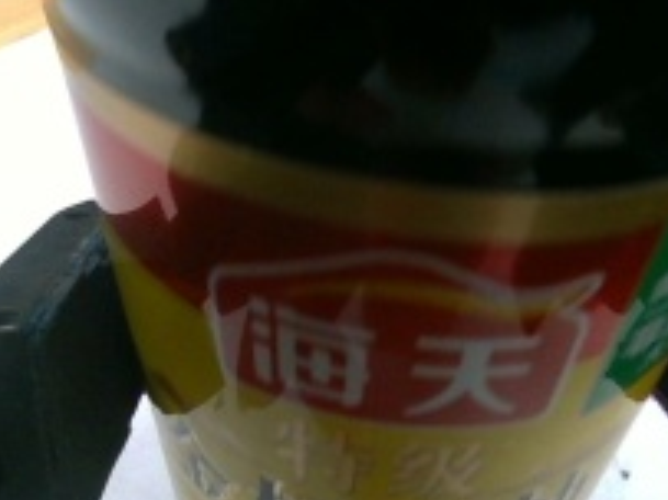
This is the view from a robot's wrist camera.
Find the distance between the spot at pixel (429, 149) and the camera. [cm] Answer: I'd estimate 3.8 cm.
Does the gap between the lens and the spot at pixel (64, 228) exceed 5 cm? Answer: yes
Based on this photo, what's the distance between the spot at pixel (429, 149) and the spot at pixel (11, 113) in cm? Answer: Close to 27.8 cm.
which is nearer, the spot at pixel (222, 21) or the spot at pixel (11, 113) Answer: Closer: the spot at pixel (222, 21)
Say the depth of the spot at pixel (225, 241). [cm] Answer: I'd estimate 4.5 cm.
Please tell me the depth of the spot at pixel (501, 495) as seen from the camera. [cm] Answer: Estimated at 5.9 cm.
What depth does the camera see the spot at pixel (649, 139) at in cm? Answer: The camera is 3.9 cm from the spot at pixel (649, 139).
